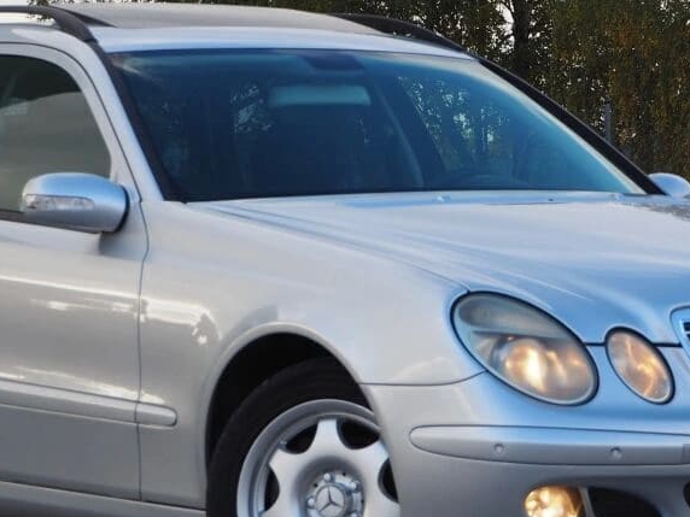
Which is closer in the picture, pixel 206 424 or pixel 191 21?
pixel 206 424

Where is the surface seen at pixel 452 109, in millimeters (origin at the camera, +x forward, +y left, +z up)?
(7005, -321, 444)

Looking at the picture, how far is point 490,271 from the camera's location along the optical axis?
5.42 meters

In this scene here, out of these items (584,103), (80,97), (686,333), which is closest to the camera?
(686,333)

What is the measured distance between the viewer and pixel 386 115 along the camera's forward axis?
6735 millimetres

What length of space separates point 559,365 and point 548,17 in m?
39.2

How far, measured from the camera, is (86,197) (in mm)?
6032

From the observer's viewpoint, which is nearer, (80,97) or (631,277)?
(631,277)

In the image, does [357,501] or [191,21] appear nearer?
[357,501]

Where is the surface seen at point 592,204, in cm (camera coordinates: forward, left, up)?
(641, -67, 15)

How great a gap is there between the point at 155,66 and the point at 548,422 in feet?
6.52

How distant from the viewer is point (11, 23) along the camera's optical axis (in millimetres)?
7104

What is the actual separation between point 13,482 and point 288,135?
47.7 inches

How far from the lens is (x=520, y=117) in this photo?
7.21 meters

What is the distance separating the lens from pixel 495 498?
5.21 meters

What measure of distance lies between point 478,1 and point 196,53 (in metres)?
38.9

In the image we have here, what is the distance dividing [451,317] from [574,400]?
1.09ft

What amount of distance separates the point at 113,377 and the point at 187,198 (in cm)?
51

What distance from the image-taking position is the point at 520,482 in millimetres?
5186

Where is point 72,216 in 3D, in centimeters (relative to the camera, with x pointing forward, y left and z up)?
(606, 70, 11)

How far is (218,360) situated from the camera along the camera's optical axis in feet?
18.9

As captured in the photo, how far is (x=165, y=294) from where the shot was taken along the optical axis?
19.5ft

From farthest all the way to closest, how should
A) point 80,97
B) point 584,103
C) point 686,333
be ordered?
point 584,103 → point 80,97 → point 686,333
